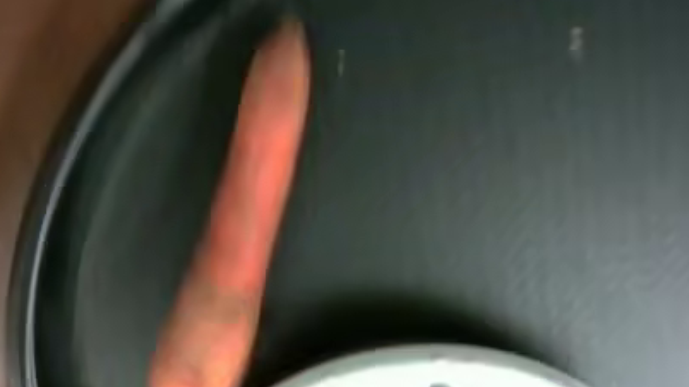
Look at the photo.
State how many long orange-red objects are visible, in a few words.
Just one.
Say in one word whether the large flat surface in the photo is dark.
Yes
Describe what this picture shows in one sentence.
A blurry, long orange-red object with a narrow tip extends over a dark, round-rimmed surface, with part of a white rounded object at the bottom edge and a brown area at the left.
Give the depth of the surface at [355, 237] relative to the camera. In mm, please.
194 mm
